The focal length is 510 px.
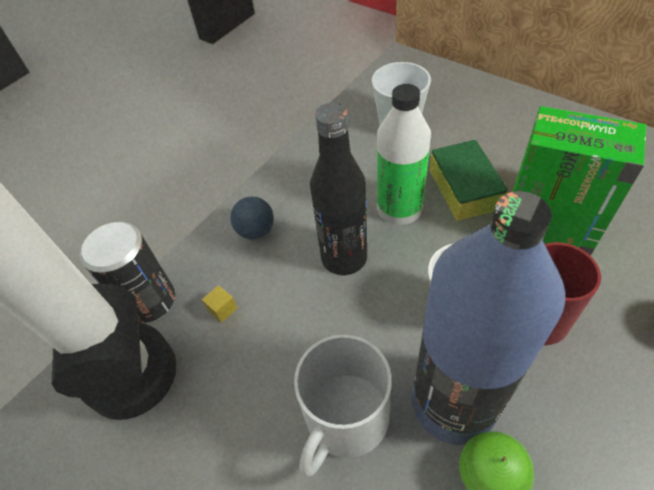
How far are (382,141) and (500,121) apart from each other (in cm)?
29.3

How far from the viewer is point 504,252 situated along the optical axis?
0.966 ft

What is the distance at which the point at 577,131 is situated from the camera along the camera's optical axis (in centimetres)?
51.7

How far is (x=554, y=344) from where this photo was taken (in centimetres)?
56.3

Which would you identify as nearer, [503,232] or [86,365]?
[503,232]

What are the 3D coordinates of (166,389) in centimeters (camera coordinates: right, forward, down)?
(-17.6, 55.6, 15.8)

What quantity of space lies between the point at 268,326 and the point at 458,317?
320mm

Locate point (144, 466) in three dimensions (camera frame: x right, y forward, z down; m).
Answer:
(-0.186, 0.521, 0.226)

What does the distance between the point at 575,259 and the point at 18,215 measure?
50.5cm

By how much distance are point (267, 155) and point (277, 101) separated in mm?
284

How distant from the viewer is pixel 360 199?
539 mm

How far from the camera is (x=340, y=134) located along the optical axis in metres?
0.47

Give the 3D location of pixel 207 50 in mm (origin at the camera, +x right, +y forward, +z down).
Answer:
(-496, 2121, -810)

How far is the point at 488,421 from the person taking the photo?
17.98 inches

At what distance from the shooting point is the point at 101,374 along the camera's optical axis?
47.6 cm

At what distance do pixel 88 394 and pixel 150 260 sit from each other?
150 mm

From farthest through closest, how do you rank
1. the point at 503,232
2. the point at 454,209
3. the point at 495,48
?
the point at 495,48 → the point at 454,209 → the point at 503,232

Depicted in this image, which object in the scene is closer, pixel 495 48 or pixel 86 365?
pixel 86 365

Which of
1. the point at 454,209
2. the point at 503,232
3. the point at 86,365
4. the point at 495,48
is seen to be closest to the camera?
the point at 503,232

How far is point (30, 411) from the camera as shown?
56.4 centimetres

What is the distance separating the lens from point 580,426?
51.0 centimetres

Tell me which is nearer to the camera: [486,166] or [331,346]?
[331,346]

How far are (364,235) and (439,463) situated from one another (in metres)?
0.26
